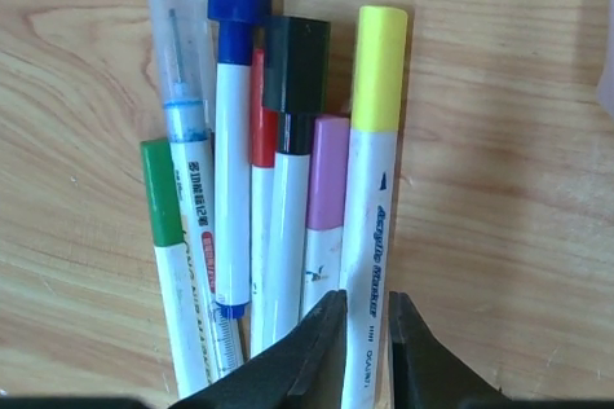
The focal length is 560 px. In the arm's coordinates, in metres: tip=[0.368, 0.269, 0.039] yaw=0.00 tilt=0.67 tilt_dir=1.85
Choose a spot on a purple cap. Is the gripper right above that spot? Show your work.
Purple cap: at (331, 126)
Where the gripper would land: (372, 297)
Gap right in the picture ≈ -0.009 m
Gap up in the picture ≈ 0.047 m
Picture right, in the arm's axes = (cos(yaw), sin(yaw)) = (cos(0.00), sin(0.00)) = (1.000, 0.000)
Picture up, in the arm's axes = (-sin(yaw), cos(yaw)) = (0.000, 1.000)
Move = gap right × picture right + gap up × picture up = -0.009 × (1.000, 0.000) + 0.047 × (0.000, 1.000) = (-0.009, 0.047) m
New position = tip + move = (0.368, 0.269) + (-0.009, 0.047) = (0.359, 0.316) m
Length of the move = √((-0.009)² + 0.047²) = 0.048 m
Lined up (within 0.02 m)? 0.048 ≥ 0.02, so no
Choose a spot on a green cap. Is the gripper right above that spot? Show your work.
Green cap: at (159, 183)
Where the gripper would land: (372, 297)
Gap right in the picture ≈ -0.063 m
Gap up in the picture ≈ 0.030 m
Picture right, in the arm's axes = (cos(yaw), sin(yaw)) = (cos(0.00), sin(0.00)) = (1.000, 0.000)
Picture up, in the arm's axes = (-sin(yaw), cos(yaw)) = (0.000, 1.000)
Move = gap right × picture right + gap up × picture up = -0.063 × (1.000, 0.000) + 0.030 × (0.000, 1.000) = (-0.063, 0.030) m
New position = tip + move = (0.368, 0.269) + (-0.063, 0.030) = (0.305, 0.299) m
Length of the move = √((-0.063)² + 0.030²) = 0.070 m
Lined up (within 0.02 m)? 0.070 ≥ 0.02, so no
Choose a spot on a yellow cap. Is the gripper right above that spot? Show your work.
Yellow cap: at (384, 21)
Where the gripper would land: (372, 297)
Gap right in the picture ≈ 0.004 m
Gap up in the picture ≈ 0.072 m
Picture right, in the arm's axes = (cos(yaw), sin(yaw)) = (cos(0.00), sin(0.00)) = (1.000, 0.000)
Picture up, in the arm's axes = (-sin(yaw), cos(yaw)) = (0.000, 1.000)
Move = gap right × picture right + gap up × picture up = 0.004 × (1.000, 0.000) + 0.072 × (0.000, 1.000) = (0.004, 0.072) m
New position = tip + move = (0.368, 0.269) + (0.004, 0.072) = (0.372, 0.341) m
Length of the move = √(0.004² + 0.072²) = 0.072 m
Lined up (within 0.02 m)? 0.072 ≥ 0.02, so no
